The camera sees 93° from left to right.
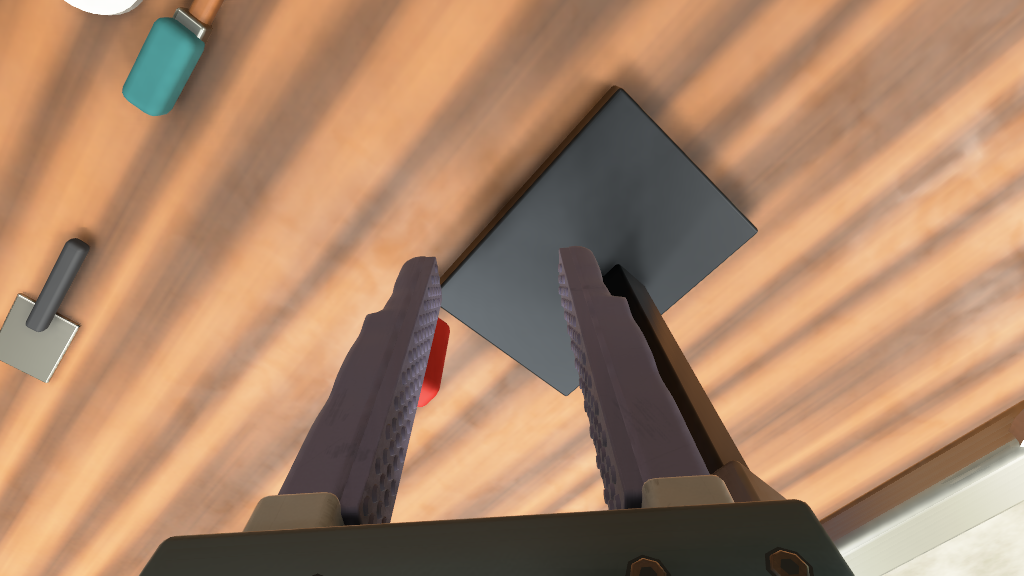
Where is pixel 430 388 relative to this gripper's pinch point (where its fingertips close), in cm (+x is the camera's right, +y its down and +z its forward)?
(-2.7, 4.3, 1.8)

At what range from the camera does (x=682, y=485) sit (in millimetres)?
73

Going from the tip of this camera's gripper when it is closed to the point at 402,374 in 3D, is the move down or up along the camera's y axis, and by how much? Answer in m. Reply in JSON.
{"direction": "down", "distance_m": 0.024}

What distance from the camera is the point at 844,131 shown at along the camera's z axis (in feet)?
0.840

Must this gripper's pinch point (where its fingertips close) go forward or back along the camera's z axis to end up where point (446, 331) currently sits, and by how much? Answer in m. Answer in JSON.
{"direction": "forward", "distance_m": 0.053}

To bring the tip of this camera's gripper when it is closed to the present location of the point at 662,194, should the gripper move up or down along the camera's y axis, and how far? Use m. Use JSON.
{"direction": "up", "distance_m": 0.043}

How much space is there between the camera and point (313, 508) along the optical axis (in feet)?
0.237

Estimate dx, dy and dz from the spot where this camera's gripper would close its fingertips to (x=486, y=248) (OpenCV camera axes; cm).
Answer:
(-0.9, -1.6, 9.6)

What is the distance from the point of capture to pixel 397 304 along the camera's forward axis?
133 mm

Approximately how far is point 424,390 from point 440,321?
0.045 metres

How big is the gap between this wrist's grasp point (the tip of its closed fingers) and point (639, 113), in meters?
0.121

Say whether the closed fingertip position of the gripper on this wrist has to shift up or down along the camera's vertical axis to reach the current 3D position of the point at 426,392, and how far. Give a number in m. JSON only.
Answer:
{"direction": "down", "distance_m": 0.045}

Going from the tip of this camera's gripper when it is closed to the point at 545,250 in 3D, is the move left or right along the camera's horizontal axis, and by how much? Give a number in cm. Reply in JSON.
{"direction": "right", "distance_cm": 2.3}

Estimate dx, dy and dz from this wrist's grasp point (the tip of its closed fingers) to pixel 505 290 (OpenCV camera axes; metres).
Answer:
(0.001, 0.006, 0.107)

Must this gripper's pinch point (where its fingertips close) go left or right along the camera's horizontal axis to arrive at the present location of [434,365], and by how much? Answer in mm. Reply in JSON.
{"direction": "left", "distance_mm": 27}

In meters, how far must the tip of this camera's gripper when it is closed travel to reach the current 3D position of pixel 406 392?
0.068

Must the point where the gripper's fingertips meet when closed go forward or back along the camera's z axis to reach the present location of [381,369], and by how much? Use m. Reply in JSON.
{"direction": "back", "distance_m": 0.061}

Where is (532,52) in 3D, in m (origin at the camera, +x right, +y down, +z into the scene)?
(0.010, -0.114, 0.237)
